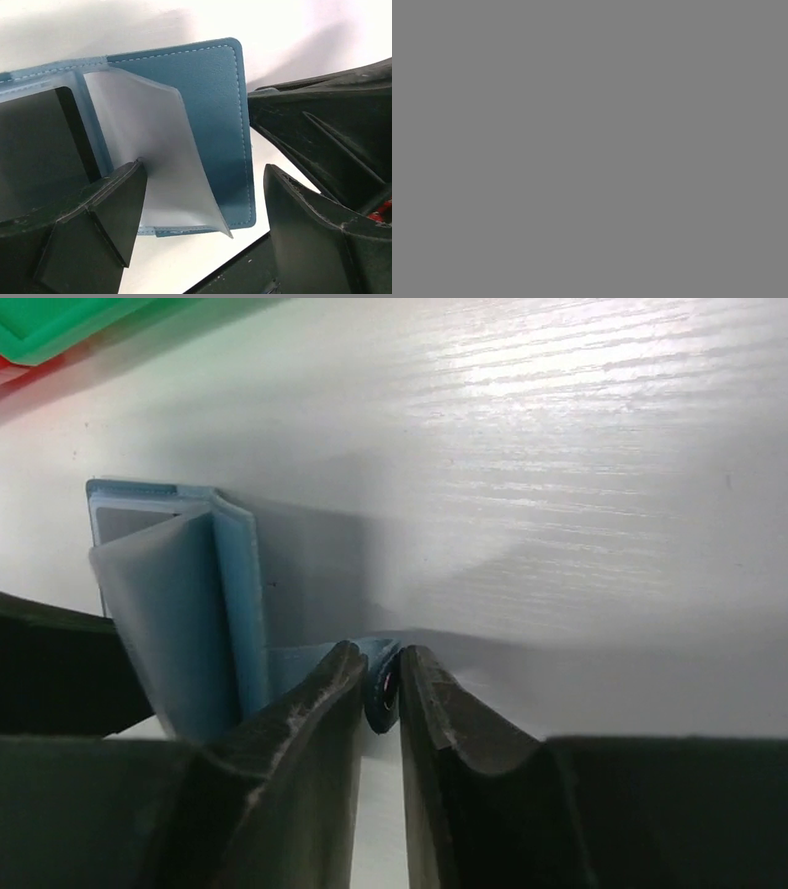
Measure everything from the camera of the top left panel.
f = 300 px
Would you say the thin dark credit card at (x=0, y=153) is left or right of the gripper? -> left
